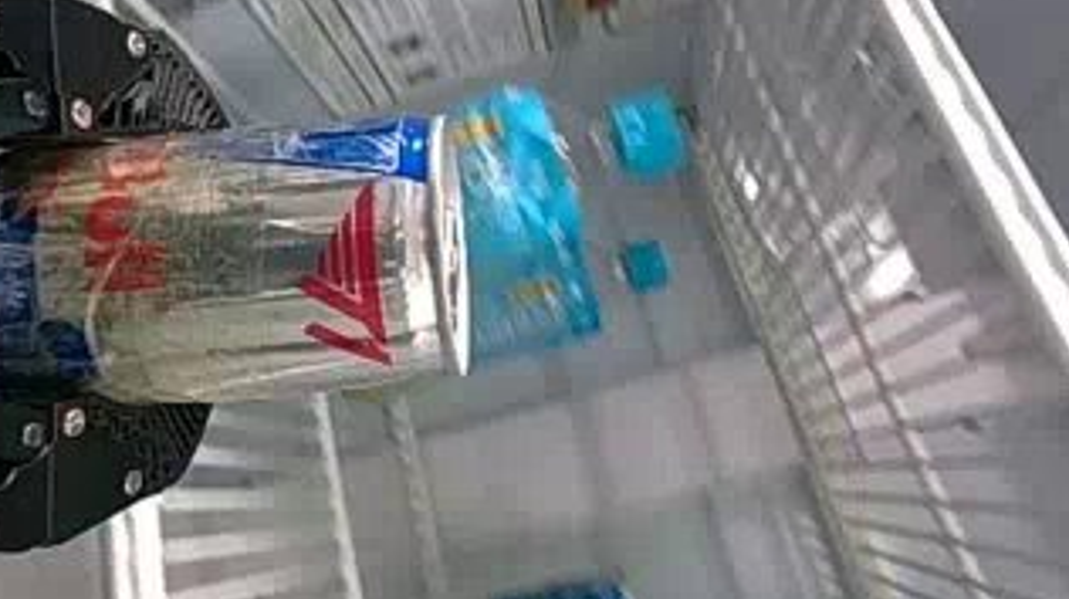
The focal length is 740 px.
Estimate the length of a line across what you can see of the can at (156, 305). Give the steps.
True size: about 5.1 cm
Opposite edges: (145, 140), (163, 400)
Size in pixels = sqrt((163 - 145)^2 + (400 - 140)^2) = 261 px
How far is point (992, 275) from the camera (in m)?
0.22
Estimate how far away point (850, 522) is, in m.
0.47
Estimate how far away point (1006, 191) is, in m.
0.21
